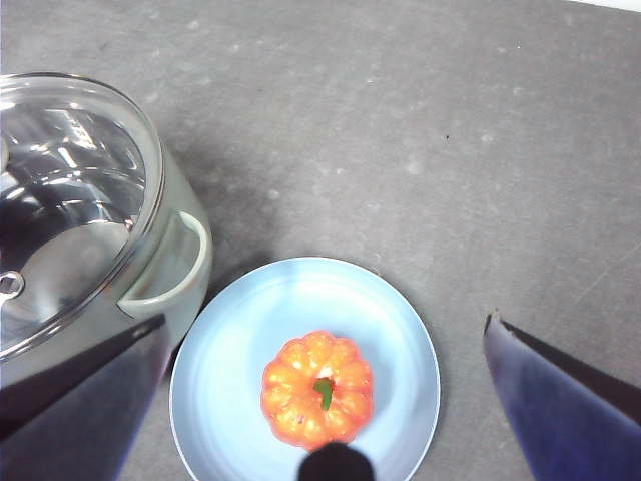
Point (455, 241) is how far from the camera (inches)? 16.5 inches
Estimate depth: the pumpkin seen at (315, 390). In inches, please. 11.8 inches
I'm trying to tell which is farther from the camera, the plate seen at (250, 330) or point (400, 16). Point (400, 16)
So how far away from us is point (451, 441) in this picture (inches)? 13.2 inches
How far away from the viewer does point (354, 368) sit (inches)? 12.2 inches
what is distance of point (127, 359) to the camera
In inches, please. 4.0 inches
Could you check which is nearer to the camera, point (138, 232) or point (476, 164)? Point (138, 232)
